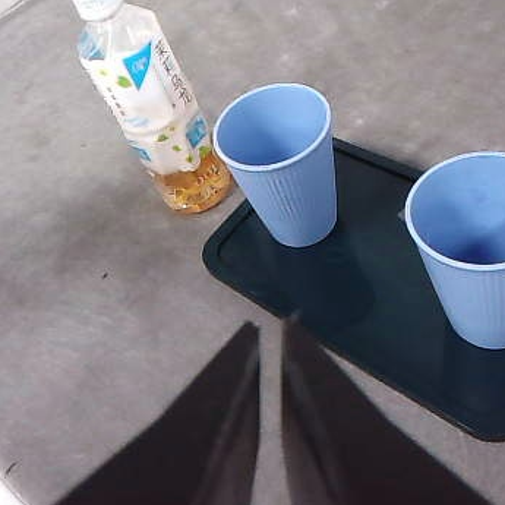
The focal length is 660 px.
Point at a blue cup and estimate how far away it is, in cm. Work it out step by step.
Pixel: (274, 131)
Edges: (269, 85), (280, 242)
Size in pixels = sqrt((280 - 269)^2 + (242 - 85)^2) = 157 px
True size ≈ 11.7 cm
Distance from the camera = focal length * true size / size in pixels = 660 * 11.7 / 157 = 49.2 cm
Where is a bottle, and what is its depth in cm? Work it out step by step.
Pixel: (125, 50)
Edges: (112, 109), (182, 73)
Size in pixels = sqrt((182 - 112)^2 + (109 - 73)^2) = 79 px
True size ≈ 5.7 cm
Distance from the camera = focal length * true size / size in pixels = 660 * 5.7 / 79 = 47.6 cm
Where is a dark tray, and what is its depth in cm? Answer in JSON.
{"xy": [359, 289], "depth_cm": 46.4}
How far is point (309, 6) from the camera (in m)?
0.71
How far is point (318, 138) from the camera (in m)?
0.43
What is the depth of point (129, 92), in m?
0.46
